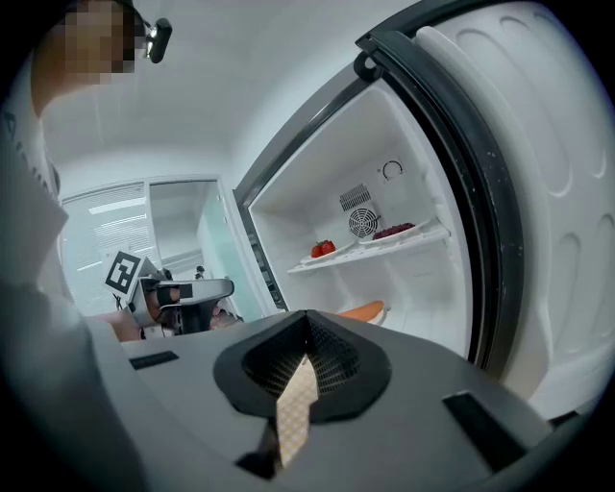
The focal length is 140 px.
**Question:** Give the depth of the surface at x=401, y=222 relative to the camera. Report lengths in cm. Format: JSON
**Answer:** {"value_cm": 30.1}

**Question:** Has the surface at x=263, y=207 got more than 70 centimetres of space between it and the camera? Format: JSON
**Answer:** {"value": false}

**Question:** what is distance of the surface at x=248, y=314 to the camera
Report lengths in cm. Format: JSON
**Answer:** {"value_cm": 202.8}

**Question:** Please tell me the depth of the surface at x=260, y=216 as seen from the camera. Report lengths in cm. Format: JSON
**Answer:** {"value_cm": 36.2}

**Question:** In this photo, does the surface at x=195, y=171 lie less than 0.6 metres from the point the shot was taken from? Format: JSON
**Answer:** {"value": false}

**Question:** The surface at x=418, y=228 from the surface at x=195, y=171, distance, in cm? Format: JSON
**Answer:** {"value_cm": 216.9}

